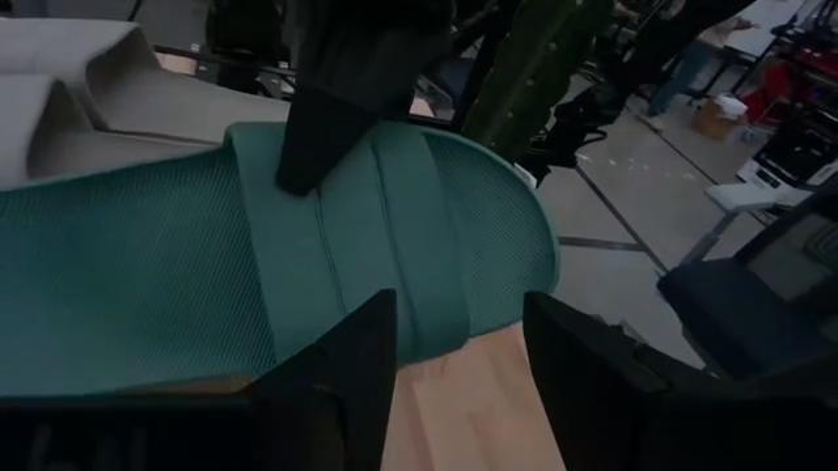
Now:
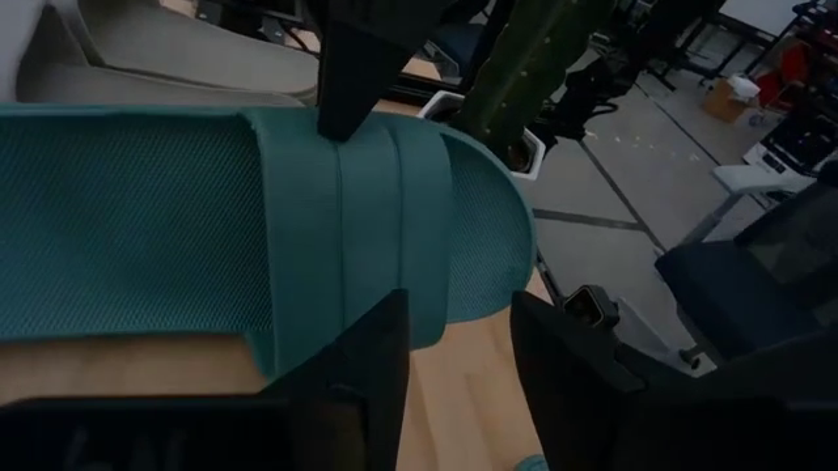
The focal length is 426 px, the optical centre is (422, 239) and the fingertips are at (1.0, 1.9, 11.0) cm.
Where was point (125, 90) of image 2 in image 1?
[128, 153]
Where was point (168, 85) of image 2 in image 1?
[170, 145]
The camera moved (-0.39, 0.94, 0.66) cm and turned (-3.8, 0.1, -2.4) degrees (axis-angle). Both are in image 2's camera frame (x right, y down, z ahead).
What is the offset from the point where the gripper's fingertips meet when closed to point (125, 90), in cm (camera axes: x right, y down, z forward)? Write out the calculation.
Same point in image 1: (128, 153)
Lens distortion: small
With the camera's turn undone = (128, 153) rotated by (3.8, -0.1, 2.4) degrees = (126, 110)
Disparity in y = 110 - 90 = 20 px
Pixels from centre = 110 - 239 = -129 px
Depth = (focal length * move down - pixels from centre * move ahead) / disparity = (426 * 0.94 - (-129) * 0.66) / 20 = (400.44 - (-85.14)) / 20 = 485.58 / 20 = 24.3 cm
Right of the camera ~ -17.2 cm
Down from the camera ~ -8.6 cm
From the fingertips = (right, down, depth) - fingertips = (-17.2, -8.6, 24.3) - (1.0, 1.9, 11.0) = (-18.2, -10.5, 13.3) cm
If I closed now, would that point be between the fingertips? no
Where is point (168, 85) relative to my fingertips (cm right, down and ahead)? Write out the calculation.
Same point in image 1: (170, 145)
Lens distortion: small
With the camera's turn undone = (170, 145) rotated by (3.8, -0.1, 2.4) degrees = (169, 104)
Disparity in y = 104 - 85 = 19 px
Pixels from centre = 104 - 239 = -135 px
Depth = (focal length * move down - pixels from centre * move ahead) / disparity = (426 * 0.94 - (-135) * 0.66) / 19 = (400.44 - (-89.1)) / 19 = 489.54 / 19 = 25.8 cm
Right of the camera ~ -15.6 cm
Down from the camera ~ -9.4 cm
From the fingertips = (right, down, depth) - fingertips = (-15.6, -9.4, 25.8) - (1.0, 1.9, 11.0) = (-16.6, -11.3, 14.8) cm
If I closed now, would that point be between the fingertips? no
